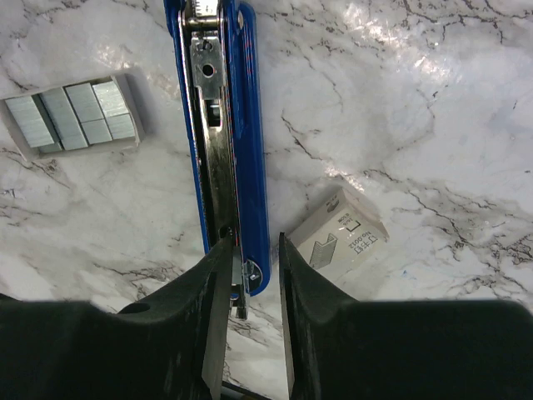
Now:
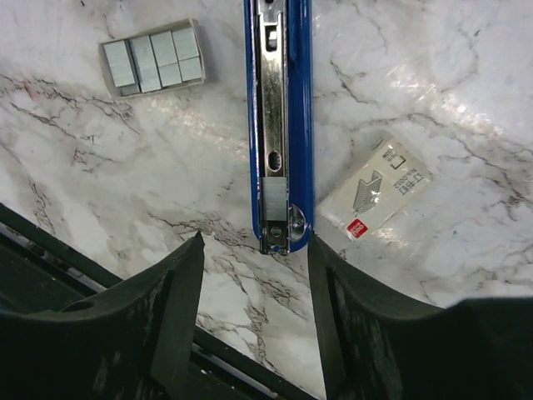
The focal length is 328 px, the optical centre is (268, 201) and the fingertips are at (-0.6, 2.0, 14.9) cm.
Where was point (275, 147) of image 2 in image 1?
[225, 221]
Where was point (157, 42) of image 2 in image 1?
[75, 94]
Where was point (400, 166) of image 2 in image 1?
[356, 229]
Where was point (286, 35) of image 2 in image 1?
[229, 109]
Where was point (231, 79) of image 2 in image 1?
[170, 133]
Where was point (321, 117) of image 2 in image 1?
[273, 173]
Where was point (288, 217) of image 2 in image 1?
[244, 270]
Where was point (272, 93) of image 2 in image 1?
[219, 170]
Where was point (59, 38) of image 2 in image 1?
out of view
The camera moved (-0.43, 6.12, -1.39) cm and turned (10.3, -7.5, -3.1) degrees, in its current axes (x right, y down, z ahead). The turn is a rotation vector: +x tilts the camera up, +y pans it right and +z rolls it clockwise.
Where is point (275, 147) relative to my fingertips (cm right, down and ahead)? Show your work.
Same point in image 1: (225, 221)
Lens distortion: small
Corrected for the turn = (225, 221) rotated by (-10.3, 7.5, 3.1) degrees = (265, 280)
Disparity in y = 280 - 147 = 133 px
Pixels from centre = 280 - 201 = 79 px
Depth = (focal length * move down - pixels from centre * move ahead) / disparity = (328 * 6.12 - 79 * (-1.39)) / 133 = (2007.36 - (-109.81)) / 133 = 2117.17 / 133 = 15.9 cm
Right of the camera = (x - centre x) * depth / focal length = (275 - 268) * 15.9 / 328 = 0.3 cm
Down from the camera = (y - centre y) * depth / focal length = (147 - 201) * 15.9 / 328 = -2.6 cm
From the fingertips = (right, down, depth) - fingertips = (0.3, -2.6, 15.9) - (-0.6, 2.0, 14.9) = (0.9, -4.6, 1.0) cm
Between the fingers? no
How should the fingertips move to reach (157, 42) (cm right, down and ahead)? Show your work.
Same point in image 1: (75, 94)
Lens distortion: small
Corrected for the turn = (75, 94) rotated by (-10.3, 7.5, 3.1) degrees = (139, 153)
Disparity in y = 153 - 42 = 111 px
Pixels from centre = 153 - 201 = -48 px
Depth = (focal length * move down - pixels from centre * move ahead) / disparity = (328 * 6.12 - (-48) * (-1.39)) / 111 = (2007.36 - 66.72) / 111 = 1940.64 / 111 = 17.5 cm
Right of the camera = (x - centre x) * depth / focal length = (157 - 268) * 17.5 / 328 = -5.9 cm
Down from the camera = (y - centre y) * depth / focal length = (42 - 201) * 17.5 / 328 = -8.5 cm
From the fingertips = (right, down, depth) - fingertips = (-5.9, -8.5, 17.5) - (-0.6, 2.0, 14.9) = (-5.3, -10.5, 2.6) cm
Between the fingers? no
